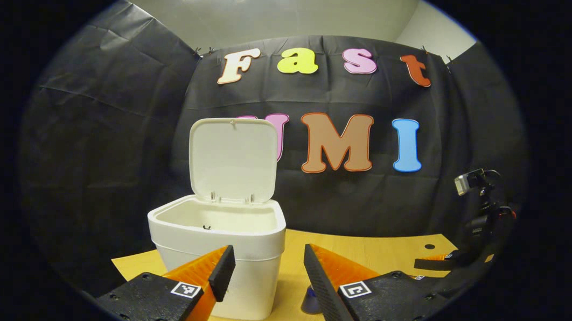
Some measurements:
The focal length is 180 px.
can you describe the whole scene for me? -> a white container with a flip lid sits on a yellowish wooden table, with a two-fingered black and orange gripper in front of it. behind it there's a black sheet with colorful letters on it, including the word 'fast' along the top. some dark equipment is off to the right.
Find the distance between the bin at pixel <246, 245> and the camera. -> 6.8 in
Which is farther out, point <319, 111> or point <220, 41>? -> point <220, 41>
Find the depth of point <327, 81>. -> 29.0 in
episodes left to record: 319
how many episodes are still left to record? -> 319 episodes
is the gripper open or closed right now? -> open
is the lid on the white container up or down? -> up, it's open
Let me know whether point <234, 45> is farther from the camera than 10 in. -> yes
